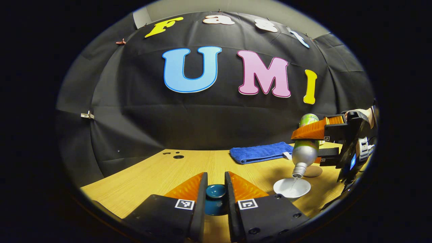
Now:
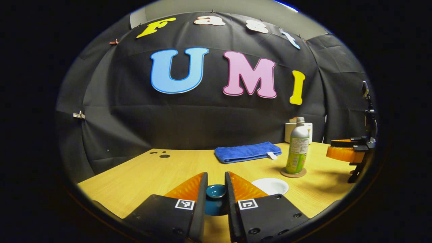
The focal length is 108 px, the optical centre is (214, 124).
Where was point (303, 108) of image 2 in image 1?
[316, 107]
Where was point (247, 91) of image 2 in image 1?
[262, 90]
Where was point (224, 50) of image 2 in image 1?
[238, 49]
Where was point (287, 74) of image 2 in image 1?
[299, 73]
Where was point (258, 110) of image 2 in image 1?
[273, 110]
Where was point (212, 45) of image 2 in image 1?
[224, 44]
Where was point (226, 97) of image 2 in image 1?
[242, 97]
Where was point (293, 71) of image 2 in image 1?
[306, 70]
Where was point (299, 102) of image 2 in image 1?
[313, 102]
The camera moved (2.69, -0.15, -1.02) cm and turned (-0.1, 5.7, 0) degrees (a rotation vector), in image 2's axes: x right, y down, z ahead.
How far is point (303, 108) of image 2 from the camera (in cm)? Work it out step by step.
In image 1: (316, 107)
Lens distortion: too large to triangulate
Depth ≈ 63.5 cm
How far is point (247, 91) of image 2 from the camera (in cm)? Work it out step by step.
In image 1: (262, 90)
Lens distortion: too large to triangulate
Depth ≈ 57.3 cm
